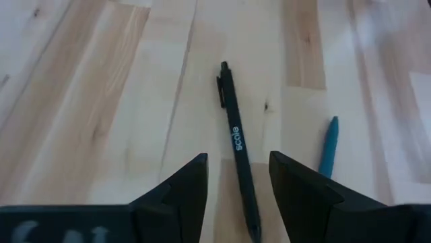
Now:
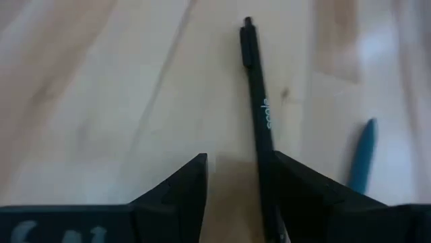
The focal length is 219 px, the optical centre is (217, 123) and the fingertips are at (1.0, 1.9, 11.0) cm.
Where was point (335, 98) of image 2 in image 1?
[305, 104]
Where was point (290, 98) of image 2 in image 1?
[270, 109]
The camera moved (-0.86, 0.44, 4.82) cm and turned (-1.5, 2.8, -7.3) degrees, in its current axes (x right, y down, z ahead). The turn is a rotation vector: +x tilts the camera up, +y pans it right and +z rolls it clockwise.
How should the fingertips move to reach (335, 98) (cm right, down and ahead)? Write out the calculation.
Match in image 1: (305, 104)
Lens distortion: small
With the camera's turn undone = (305, 104) rotated by (1.5, -2.8, 7.3) degrees = (295, 109)
Disparity in x = 295 - 335 = -40 px
Pixels from centre = 295 - 217 = 78 px
Depth = (focal length * move right - pixels from centre * move ahead) / disparity = (219 * (-0.86) - 78 * 4.82) / (-40) = (-188.34 - 375.96) / (-40) = -564.3 / (-40) = 14.1 cm
Right of the camera = (x - centre x) * depth / focal length = (335 - 217) * 14.1 / 219 = 7.6 cm
Down from the camera = (y - centre y) * depth / focal length = (98 - 123) * 14.1 / 219 = -1.6 cm
From the fingertips = (right, down, depth) - fingertips = (7.6, -1.6, 14.1) - (1.0, 1.9, 11.0) = (6.6, -3.5, 3.1) cm
Is that point where the fingertips would close? no
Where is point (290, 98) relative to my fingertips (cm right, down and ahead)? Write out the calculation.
Match in image 1: (270, 109)
Lens distortion: small
With the camera's turn undone = (270, 109) rotated by (1.5, -2.8, 7.3) degrees = (261, 110)
Disparity in x = 261 - 290 = -29 px
Pixels from centre = 261 - 217 = 44 px
Depth = (focal length * move right - pixels from centre * move ahead) / disparity = (219 * (-0.86) - 44 * 4.82) / (-29) = (-188.34 - 212.08) / (-29) = -400.42 / (-29) = 13.8 cm
Right of the camera = (x - centre x) * depth / focal length = (290 - 217) * 13.8 / 219 = 4.6 cm
Down from the camera = (y - centre y) * depth / focal length = (98 - 123) * 13.8 / 219 = -1.6 cm
From the fingertips = (right, down, depth) - fingertips = (4.6, -1.6, 13.8) - (1.0, 1.9, 11.0) = (3.6, -3.5, 2.8) cm
Is that point where the fingertips would close? no
